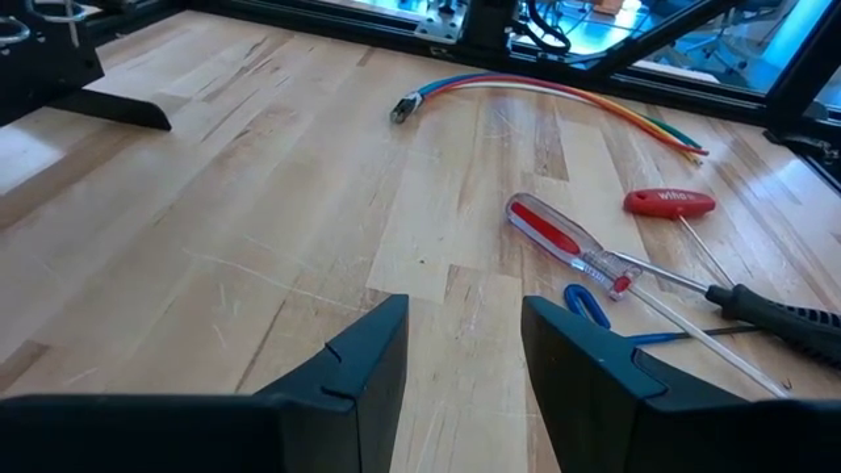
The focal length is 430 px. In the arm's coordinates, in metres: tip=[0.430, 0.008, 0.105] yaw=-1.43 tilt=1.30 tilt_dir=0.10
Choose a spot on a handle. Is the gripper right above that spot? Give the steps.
Handle: at (807, 327)
Spot straight below the gripper: below the image
Error right in the image ~ 0.224 m
Error up in the image ~ 0.091 m
Image right, in the arm's axes = (cos(yaw), sin(yaw)) = (cos(-1.43), sin(-1.43)) = (0.140, -0.990)
Image up, in the arm's axes = (-sin(yaw), cos(yaw)) = (0.990, 0.140)
Move = error right * image right + error up * image up = 0.224 * (0.140, -0.990) + 0.091 * (0.990, 0.140) = (0.121, -0.209) m
Goal = tip + move = (0.430, 0.008) + (0.121, -0.209) = (0.551, -0.201) m
Distance to move = sqrt(0.121**2 + (-0.209)**2) = 0.241 m
Lined up (within 0.02 m)? 0.241 >= 0.02, so no
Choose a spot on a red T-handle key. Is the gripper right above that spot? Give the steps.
Red T-handle key: at (655, 202)
Spot straight below the gripper: below the image
Error right in the image ~ 0.191 m
Error up in the image ~ 0.222 m
Image right, in the arm's axes = (cos(yaw), sin(yaw)) = (cos(-1.43), sin(-1.43)) = (0.140, -0.990)
Image up, in the arm's axes = (-sin(yaw), cos(yaw)) = (0.990, 0.140)
Move = error right * image right + error up * image up = 0.191 * (0.140, -0.990) + 0.222 * (0.990, 0.140) = (0.247, -0.158) m
Goal = tip + move = (0.430, 0.008) + (0.247, -0.158) = (0.677, -0.150) m
Distance to move = sqrt(0.247**2 + (-0.158)**2) = 0.293 m
Lined up (within 0.02 m)? 0.293 >= 0.02, so no
